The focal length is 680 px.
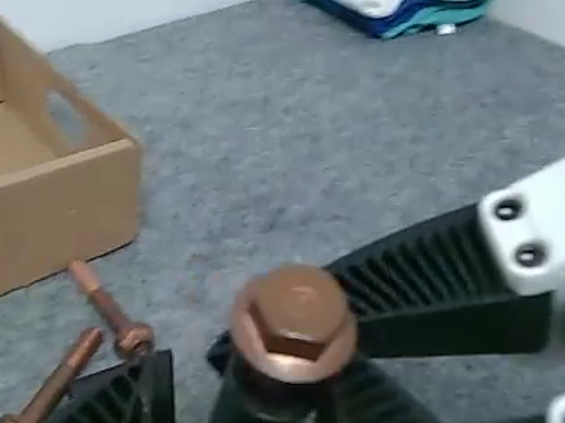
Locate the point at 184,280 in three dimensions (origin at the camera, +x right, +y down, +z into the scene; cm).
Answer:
(-5.1, 3.6, 35.1)

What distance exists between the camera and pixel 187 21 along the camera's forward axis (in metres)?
0.587

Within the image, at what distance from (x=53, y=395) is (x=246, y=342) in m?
0.190

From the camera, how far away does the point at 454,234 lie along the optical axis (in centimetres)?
15.9

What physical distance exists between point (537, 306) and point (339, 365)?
5.6 centimetres

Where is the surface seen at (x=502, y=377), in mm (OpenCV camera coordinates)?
(105, 80, 333)

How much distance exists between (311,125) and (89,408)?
1.280 ft

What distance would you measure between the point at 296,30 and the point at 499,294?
48.3cm

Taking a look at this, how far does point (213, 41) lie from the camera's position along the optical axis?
1.852 feet

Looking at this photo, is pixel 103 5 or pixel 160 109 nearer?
pixel 160 109

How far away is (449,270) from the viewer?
0.506 feet

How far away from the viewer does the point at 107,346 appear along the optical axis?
0.309 m

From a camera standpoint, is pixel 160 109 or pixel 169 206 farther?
pixel 160 109

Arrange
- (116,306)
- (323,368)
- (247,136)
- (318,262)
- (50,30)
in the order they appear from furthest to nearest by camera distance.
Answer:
1. (50,30)
2. (247,136)
3. (318,262)
4. (116,306)
5. (323,368)

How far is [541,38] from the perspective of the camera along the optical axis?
2.105 feet

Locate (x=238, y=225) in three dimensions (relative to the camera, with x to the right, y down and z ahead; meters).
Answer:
(-0.025, 0.008, 0.391)

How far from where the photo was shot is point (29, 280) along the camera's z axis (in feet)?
1.086

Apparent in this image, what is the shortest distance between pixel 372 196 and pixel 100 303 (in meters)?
0.189

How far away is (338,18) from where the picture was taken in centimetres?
62.8

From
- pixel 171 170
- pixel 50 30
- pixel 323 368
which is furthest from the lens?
pixel 50 30

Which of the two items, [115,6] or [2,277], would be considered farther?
[115,6]

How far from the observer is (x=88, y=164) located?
31.3 cm

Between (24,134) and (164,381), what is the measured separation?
13.84 inches
